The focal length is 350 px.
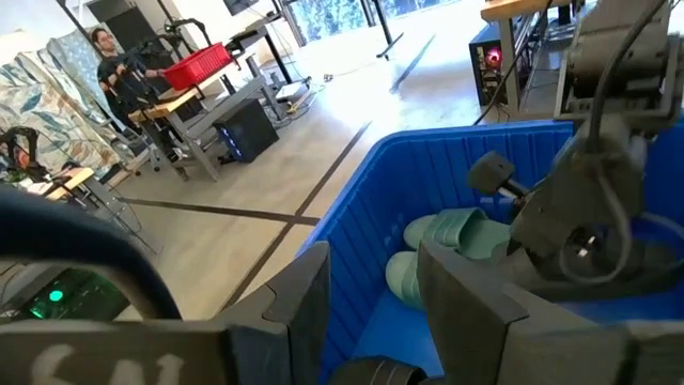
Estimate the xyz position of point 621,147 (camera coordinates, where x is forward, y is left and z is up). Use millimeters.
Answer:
(245, -198, 35)

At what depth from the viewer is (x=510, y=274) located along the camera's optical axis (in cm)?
43.6

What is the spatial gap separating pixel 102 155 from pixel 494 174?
6.00 meters

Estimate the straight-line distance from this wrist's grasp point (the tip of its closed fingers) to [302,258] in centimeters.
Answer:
2.9

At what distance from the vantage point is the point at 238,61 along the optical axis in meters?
3.79

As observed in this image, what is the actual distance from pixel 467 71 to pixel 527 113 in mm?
1458

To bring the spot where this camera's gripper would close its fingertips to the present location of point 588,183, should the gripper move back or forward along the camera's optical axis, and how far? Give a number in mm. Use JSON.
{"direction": "forward", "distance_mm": 159}

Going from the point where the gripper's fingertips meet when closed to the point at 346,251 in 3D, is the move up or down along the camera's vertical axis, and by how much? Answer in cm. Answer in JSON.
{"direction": "down", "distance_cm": 6.7}

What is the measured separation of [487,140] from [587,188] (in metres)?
0.27

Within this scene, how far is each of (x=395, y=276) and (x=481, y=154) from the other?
0.801 ft

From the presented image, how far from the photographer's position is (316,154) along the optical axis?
3.21m

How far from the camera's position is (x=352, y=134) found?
3.24 m

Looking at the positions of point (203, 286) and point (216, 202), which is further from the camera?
point (216, 202)

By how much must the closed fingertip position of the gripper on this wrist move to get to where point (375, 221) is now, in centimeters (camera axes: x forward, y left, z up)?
(49.2, -4.5, -2.6)

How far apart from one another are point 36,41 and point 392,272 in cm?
604.7

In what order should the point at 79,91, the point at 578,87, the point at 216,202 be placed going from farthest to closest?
the point at 79,91
the point at 216,202
the point at 578,87

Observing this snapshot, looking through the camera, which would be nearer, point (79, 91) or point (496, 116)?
point (496, 116)

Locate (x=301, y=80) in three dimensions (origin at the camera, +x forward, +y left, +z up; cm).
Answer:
(482.9, 58.8, 160.8)

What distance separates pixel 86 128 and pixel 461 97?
507.0 centimetres

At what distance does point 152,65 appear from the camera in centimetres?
360.0

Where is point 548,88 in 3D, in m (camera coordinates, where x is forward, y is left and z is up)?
(2.160, -1.289, 0.678)

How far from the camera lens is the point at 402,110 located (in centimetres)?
320.8

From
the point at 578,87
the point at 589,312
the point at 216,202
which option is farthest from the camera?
the point at 216,202

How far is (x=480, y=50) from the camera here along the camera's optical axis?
234.2 centimetres

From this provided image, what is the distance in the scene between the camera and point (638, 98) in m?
0.27

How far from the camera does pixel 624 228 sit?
0.27 m

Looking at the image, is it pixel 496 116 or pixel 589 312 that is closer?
pixel 589 312
